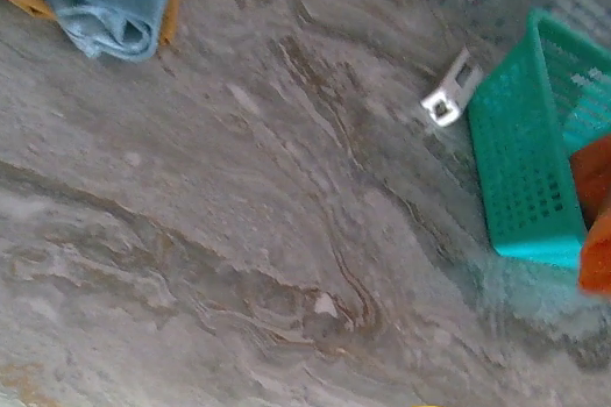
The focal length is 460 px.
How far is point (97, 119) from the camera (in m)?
0.304
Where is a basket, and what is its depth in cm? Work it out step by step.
Position in the image: (521, 157)
Opposite edges: (498, 254), (576, 30)
Apparent span = sqrt((576 - 498)**2 + (254 - 30)**2) = 237 px
Actual span ~ 23.8 cm
Distance = focal length * actual span / apparent span = 460 * 23.8 / 237 = 46.2 cm
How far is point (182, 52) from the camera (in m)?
0.353
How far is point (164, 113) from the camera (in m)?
0.331
